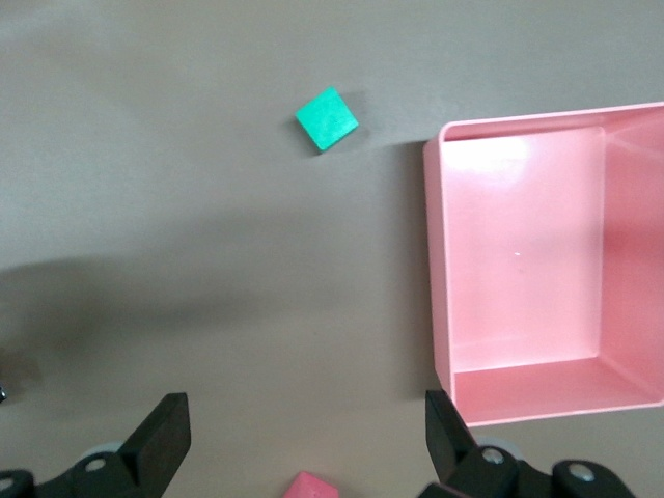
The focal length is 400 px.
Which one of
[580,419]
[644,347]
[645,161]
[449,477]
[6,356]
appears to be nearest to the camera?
[449,477]

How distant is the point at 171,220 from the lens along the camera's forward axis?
481mm

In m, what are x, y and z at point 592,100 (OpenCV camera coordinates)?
(0.305, -0.178, 0.469)

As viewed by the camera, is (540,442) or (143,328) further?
(540,442)

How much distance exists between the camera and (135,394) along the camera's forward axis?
0.522m

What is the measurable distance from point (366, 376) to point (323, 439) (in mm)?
110

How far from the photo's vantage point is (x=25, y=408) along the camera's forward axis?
520mm

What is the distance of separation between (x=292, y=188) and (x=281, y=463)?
14.72 inches

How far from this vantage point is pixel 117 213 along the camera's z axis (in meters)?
0.477

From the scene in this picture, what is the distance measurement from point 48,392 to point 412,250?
50.4cm

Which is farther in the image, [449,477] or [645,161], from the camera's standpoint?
[645,161]

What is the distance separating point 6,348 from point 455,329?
22.54 inches

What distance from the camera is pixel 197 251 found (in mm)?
489

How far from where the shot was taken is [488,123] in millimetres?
391

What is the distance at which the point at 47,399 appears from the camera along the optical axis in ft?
1.703

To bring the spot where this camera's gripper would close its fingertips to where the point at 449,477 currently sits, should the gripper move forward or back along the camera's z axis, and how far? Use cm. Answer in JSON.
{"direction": "back", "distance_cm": 6.7}

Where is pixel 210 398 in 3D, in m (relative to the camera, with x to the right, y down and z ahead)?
(-0.164, 0.196, 0.527)

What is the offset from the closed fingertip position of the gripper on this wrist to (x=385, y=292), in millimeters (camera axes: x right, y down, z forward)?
(75, -8, 343)

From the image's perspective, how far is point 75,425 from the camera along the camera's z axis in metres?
0.528

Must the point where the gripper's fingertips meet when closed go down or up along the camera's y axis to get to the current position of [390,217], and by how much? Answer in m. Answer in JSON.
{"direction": "up", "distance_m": 0.100}

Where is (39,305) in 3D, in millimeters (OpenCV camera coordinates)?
(-366, 68, 494)

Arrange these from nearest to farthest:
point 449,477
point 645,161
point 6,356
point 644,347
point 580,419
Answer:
point 449,477 → point 645,161 → point 644,347 → point 6,356 → point 580,419

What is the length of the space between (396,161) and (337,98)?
10.8 centimetres

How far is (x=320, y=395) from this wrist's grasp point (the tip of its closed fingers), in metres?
0.390

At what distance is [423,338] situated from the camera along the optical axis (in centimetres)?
52.0

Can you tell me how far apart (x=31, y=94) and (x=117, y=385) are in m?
0.363
